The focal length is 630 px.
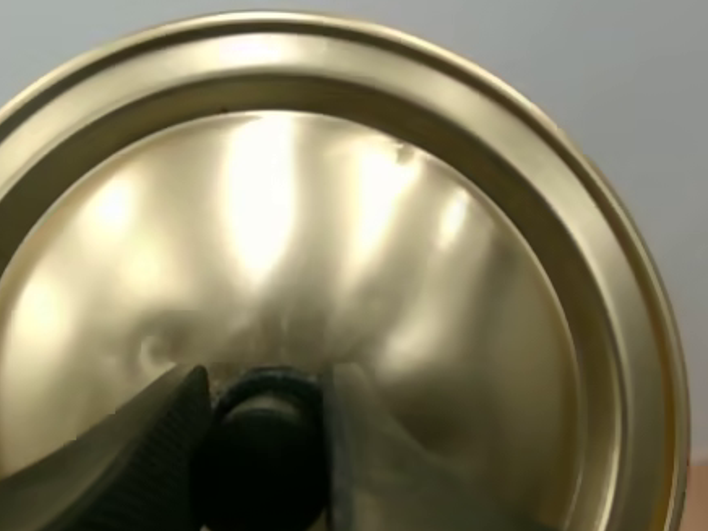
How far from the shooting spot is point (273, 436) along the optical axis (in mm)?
108

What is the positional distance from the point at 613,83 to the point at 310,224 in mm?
295

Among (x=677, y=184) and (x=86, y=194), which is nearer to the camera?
(x=86, y=194)

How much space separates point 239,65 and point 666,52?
1.033 feet

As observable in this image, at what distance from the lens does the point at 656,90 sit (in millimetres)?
379

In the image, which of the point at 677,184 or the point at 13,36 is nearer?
the point at 13,36

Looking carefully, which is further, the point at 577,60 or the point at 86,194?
the point at 577,60

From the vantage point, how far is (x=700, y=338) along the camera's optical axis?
1.565 ft

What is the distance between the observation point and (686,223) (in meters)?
0.43

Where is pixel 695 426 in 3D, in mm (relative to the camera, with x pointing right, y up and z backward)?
(274, -129, -520)

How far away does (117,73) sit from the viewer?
14.6 cm

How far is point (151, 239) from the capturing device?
151mm

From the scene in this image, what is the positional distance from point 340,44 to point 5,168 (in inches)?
3.30

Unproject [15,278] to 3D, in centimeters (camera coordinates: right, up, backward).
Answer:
(-8.3, -0.3, -15.2)

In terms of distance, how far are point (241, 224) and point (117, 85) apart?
0.04 meters

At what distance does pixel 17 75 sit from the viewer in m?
0.35

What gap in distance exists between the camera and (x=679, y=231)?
1.409 ft
